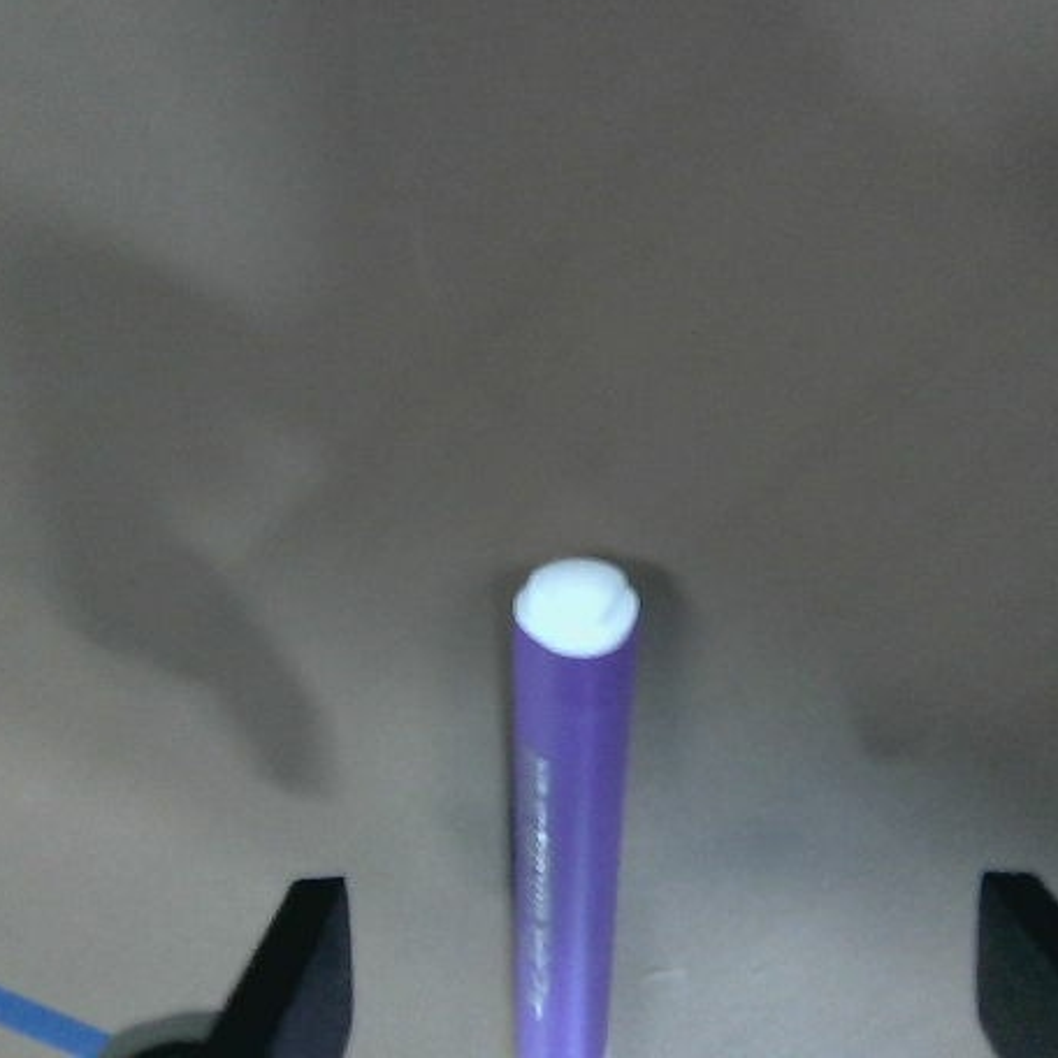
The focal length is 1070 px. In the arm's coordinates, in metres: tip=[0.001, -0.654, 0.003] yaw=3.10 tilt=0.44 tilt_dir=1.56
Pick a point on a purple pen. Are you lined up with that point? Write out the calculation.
Purple pen: at (576, 606)
Going straight down, the gripper lands at: (665, 857)
Error right in the image ≈ -0.013 m
Error up in the image ≈ 0.053 m
Image right, in the arm's axes = (cos(yaw), sin(yaw)) = (cos(3.10), sin(3.10)) = (-0.999, 0.042)
Image up, in the arm's axes = (-sin(yaw), cos(yaw)) = (-0.042, -0.999)
Move = error right × image right + error up × image up = -0.013 × (-0.999, 0.042) + 0.053 × (-0.042, -0.999) = (0.011, -0.053) m
Goal = tip + move = (0.001, -0.654) + (0.011, -0.053) = (0.012, -0.707) m
Distance to move = √(0.011² + (-0.053)²) = 0.054 m
Lined up (within 0.02 m)? 0.054 ≥ 0.02, so no
